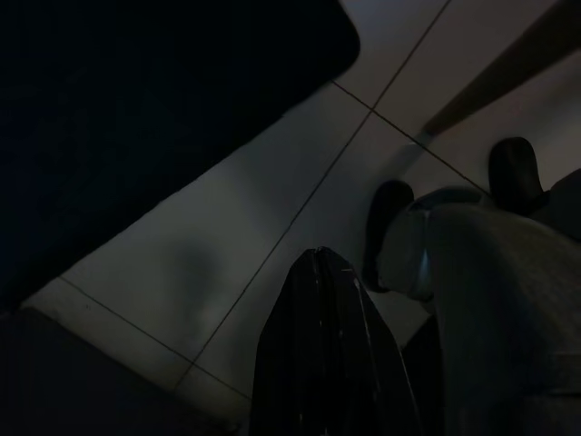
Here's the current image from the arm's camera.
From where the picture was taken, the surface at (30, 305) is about 67.0 centimeters away.
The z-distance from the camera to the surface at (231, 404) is 74.2 centimeters.
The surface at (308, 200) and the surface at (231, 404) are 44.9 centimeters apart.
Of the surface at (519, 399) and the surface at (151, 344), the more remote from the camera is the surface at (151, 344).
